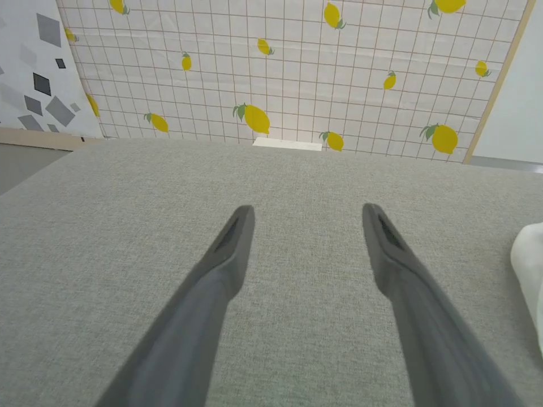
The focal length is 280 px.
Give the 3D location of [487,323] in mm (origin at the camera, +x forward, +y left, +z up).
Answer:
(166, -140, -79)

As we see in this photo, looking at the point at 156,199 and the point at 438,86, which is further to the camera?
the point at 438,86

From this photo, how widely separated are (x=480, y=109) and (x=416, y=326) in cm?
91.0

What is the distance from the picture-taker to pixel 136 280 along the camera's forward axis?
0.207 meters

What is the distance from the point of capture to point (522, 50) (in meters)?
0.737

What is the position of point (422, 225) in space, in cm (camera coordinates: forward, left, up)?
(24.0, -13.7, -2.0)

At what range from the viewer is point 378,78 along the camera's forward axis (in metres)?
0.732

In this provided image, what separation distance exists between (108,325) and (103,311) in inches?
0.53

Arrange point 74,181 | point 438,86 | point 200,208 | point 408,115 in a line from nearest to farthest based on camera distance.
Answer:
1. point 200,208
2. point 74,181
3. point 438,86
4. point 408,115

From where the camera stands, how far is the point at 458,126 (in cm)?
75.9

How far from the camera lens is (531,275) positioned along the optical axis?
16.2 cm

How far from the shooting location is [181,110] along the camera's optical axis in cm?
91.7

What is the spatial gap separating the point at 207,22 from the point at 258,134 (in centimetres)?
33.7

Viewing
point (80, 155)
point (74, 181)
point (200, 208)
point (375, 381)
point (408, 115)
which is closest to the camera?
point (375, 381)

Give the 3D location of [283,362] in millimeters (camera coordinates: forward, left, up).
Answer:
(157, -7, -90)

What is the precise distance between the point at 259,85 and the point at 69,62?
59.9 centimetres

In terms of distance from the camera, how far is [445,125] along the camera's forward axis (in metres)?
0.766

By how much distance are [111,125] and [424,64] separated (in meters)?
1.023

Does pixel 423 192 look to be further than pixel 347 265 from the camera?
Yes

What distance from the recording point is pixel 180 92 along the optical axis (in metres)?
0.879

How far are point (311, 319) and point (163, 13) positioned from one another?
885mm

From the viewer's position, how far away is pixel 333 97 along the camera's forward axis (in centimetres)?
79.1

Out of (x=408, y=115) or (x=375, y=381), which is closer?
(x=375, y=381)
